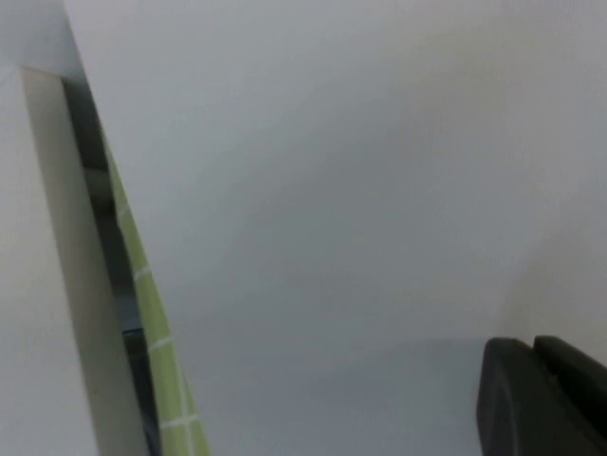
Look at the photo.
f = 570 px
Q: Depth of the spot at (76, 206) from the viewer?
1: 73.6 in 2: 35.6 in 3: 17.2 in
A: 3
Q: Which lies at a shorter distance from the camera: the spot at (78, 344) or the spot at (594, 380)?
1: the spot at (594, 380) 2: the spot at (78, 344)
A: 1
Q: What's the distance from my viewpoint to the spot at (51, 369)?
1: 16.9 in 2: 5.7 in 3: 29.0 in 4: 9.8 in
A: 1
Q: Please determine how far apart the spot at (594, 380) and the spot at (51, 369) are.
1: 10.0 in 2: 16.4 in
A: 2
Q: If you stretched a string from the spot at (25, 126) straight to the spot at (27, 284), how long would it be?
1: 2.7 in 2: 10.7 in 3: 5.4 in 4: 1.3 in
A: 3
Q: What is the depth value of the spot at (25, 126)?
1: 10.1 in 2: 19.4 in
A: 2
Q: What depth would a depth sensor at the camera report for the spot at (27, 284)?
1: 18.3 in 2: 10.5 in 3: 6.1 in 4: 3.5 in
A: 1
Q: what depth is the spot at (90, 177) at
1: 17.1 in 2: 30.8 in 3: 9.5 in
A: 1
